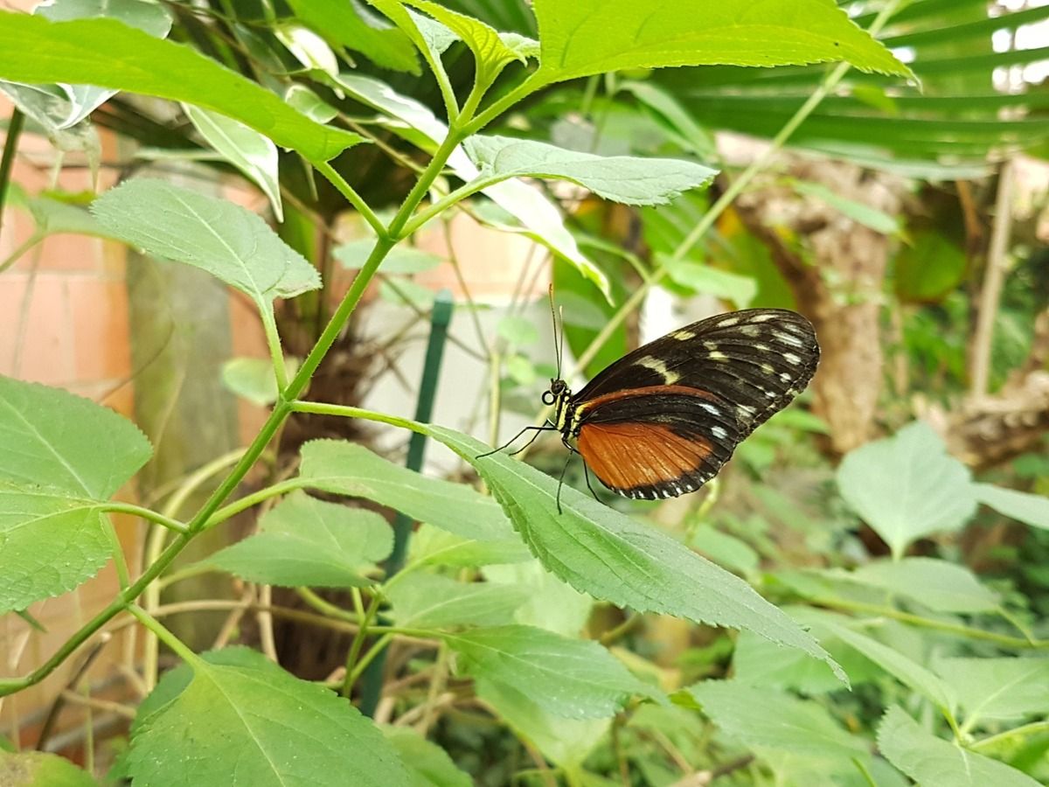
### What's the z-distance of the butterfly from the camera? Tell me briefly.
It's roughly 150 millimetres from the lens.

